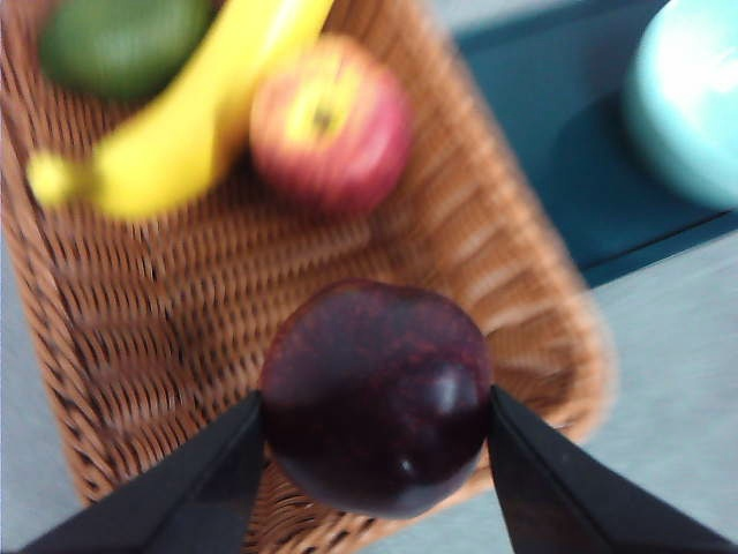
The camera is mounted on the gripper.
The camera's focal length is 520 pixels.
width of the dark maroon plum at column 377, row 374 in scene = 5.1 centimeters
